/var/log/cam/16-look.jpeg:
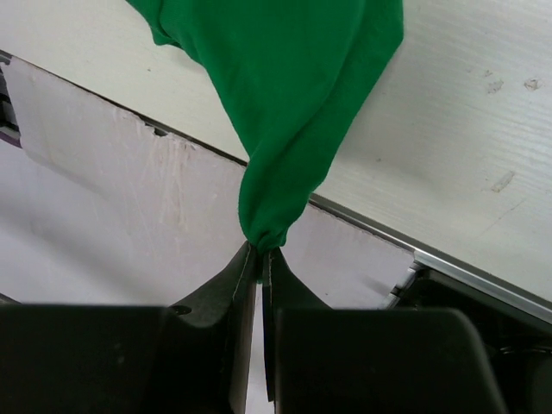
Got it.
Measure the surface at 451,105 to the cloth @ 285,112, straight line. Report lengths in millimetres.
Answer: 88mm
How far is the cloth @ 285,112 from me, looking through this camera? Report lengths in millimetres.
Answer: 161mm
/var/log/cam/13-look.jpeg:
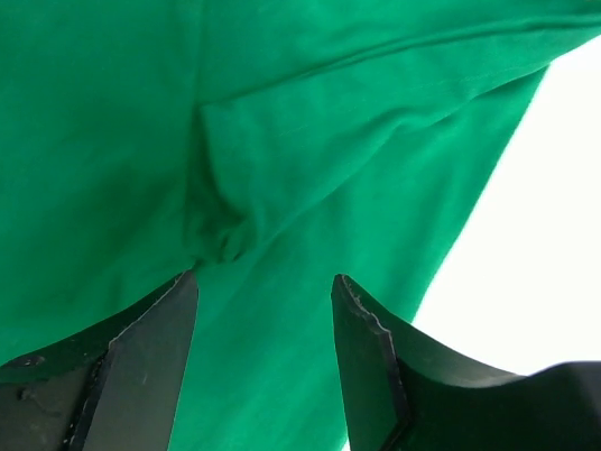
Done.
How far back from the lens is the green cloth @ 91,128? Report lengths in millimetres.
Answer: 145mm
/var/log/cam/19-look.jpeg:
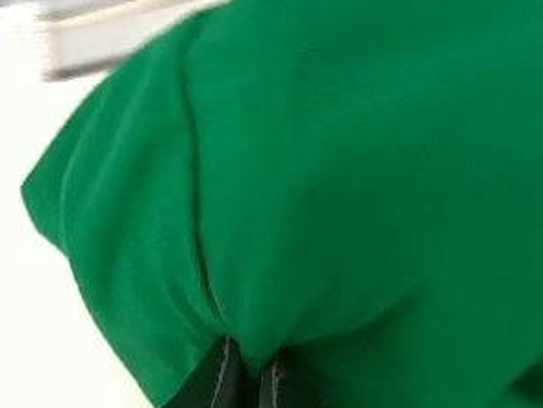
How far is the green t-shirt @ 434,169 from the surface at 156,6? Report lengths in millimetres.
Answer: 259mm
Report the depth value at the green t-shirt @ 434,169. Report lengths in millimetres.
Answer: 151mm
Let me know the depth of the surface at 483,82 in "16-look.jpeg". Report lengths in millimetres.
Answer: 164mm
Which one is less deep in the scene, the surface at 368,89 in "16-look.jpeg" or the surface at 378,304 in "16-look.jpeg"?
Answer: the surface at 368,89 in "16-look.jpeg"
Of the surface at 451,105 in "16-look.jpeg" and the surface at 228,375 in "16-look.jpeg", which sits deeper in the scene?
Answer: the surface at 451,105 in "16-look.jpeg"
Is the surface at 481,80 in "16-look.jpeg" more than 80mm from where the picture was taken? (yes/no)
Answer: yes
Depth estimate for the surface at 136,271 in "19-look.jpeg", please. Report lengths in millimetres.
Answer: 151mm
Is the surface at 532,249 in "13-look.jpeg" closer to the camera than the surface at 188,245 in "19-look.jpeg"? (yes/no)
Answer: no
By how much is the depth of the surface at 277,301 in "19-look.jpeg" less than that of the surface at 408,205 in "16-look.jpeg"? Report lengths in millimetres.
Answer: 76mm
